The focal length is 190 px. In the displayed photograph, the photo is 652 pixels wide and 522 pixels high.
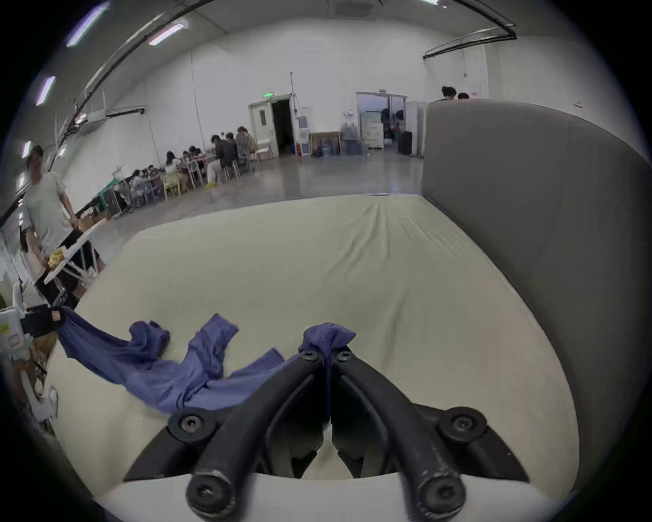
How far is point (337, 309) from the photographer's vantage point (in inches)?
16.44

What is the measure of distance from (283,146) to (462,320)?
24.178 feet

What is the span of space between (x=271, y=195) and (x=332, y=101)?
15.297 feet

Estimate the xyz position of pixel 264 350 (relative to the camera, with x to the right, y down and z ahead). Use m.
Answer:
(-0.122, 0.178, 0.349)

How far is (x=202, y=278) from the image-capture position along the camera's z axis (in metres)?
0.534

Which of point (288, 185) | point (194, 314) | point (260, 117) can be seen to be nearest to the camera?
point (194, 314)

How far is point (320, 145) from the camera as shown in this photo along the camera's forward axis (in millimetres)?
5253

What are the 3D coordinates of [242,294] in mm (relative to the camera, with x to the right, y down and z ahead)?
(-220, 88, 473)

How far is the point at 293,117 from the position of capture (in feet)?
16.457

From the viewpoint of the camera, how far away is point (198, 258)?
62.6cm

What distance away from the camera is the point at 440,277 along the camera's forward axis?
45.9cm

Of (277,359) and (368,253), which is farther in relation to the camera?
(368,253)

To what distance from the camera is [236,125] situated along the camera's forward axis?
4.996 m

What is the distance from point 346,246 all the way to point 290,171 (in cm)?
402.7

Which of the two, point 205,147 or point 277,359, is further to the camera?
point 205,147

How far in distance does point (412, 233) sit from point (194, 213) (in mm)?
3163

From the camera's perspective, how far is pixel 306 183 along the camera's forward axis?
3.071 m

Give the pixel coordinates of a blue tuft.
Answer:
(328, 334)
